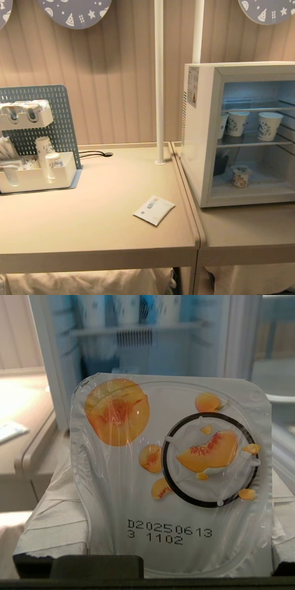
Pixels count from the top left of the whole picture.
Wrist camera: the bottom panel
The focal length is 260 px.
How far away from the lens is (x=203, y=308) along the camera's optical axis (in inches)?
22.60

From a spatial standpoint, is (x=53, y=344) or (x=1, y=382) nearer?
(x=53, y=344)

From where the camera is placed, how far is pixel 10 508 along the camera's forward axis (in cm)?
52.2

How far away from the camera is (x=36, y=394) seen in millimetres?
867

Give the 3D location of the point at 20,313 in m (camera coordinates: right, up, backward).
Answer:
(-0.470, 0.475, -0.970)

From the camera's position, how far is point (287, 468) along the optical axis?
0.37 meters

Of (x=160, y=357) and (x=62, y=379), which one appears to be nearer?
(x=62, y=379)

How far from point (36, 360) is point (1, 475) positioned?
0.71 metres

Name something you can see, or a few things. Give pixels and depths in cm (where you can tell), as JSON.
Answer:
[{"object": "open fridge", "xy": [56, 357], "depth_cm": 51.5}, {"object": "cup", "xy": [171, 458]}]

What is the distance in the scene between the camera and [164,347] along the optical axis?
28.80 inches

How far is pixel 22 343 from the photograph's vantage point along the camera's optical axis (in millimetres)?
1023

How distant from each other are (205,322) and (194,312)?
2.65 inches

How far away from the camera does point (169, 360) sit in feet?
2.46

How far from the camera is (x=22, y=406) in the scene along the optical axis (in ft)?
2.51

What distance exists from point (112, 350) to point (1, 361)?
644mm

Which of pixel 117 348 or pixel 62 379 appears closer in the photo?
pixel 62 379

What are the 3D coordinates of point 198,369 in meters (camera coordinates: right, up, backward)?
(0.121, 0.175, -0.650)

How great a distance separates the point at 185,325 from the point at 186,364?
163 mm
